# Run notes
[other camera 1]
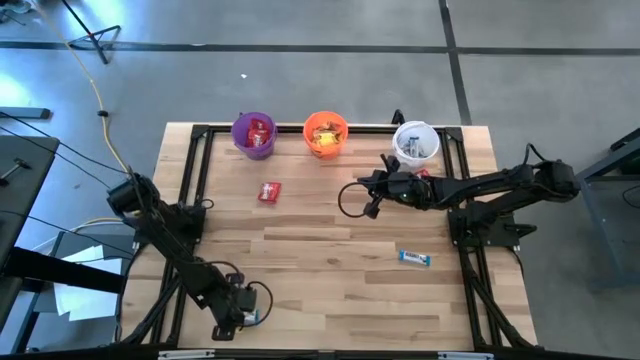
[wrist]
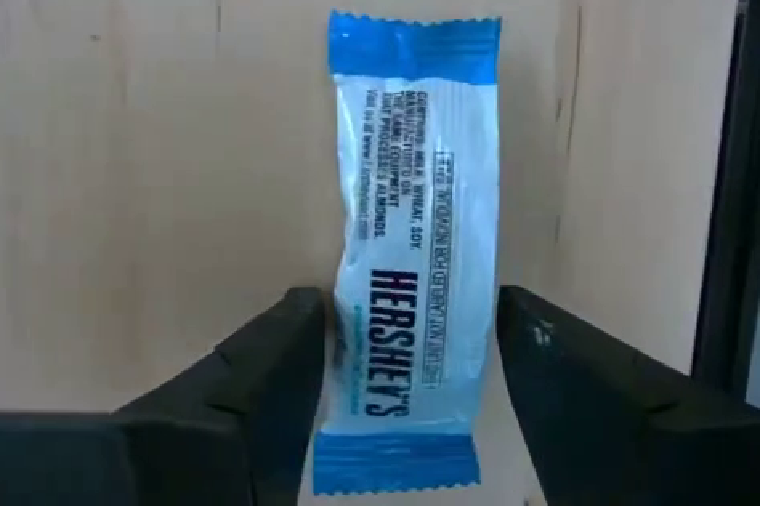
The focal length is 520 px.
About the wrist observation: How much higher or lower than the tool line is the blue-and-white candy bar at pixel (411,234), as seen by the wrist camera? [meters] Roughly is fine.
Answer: Up: 0.02 m.
